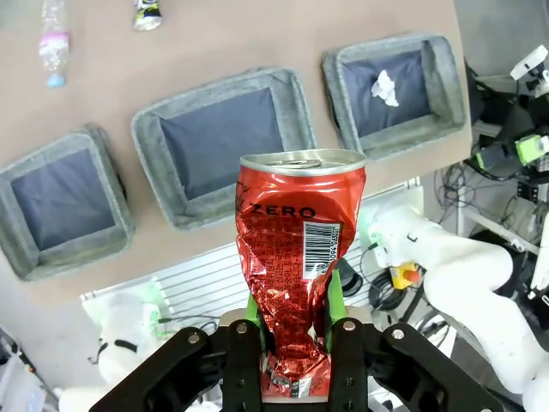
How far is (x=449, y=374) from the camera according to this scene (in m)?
0.078

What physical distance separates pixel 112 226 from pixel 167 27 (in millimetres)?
385

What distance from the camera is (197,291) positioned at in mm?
819

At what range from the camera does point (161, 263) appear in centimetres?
61.2

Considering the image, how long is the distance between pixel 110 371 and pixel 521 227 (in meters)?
3.319

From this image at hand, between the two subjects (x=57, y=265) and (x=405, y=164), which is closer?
(x=57, y=265)

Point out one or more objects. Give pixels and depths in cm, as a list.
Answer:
- white barcode label [316,248]: 11.4 cm
- dented red metal can [296,284]: 11.7 cm

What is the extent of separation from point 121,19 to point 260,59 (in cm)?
27.0

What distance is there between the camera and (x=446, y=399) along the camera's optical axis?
7.0 centimetres

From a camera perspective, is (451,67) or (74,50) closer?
(74,50)

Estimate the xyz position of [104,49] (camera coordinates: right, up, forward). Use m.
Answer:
(-0.307, 0.286, 0.437)

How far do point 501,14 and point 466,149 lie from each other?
206.1cm

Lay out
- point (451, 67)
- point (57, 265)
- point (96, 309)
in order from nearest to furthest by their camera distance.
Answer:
point (57, 265)
point (451, 67)
point (96, 309)

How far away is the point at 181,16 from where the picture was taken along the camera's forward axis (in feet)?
1.497

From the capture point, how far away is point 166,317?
805 millimetres

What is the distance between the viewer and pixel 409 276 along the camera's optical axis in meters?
0.911

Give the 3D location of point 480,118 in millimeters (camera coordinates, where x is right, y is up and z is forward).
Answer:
(1268, 576, 1600)

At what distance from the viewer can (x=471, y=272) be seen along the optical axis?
541 millimetres
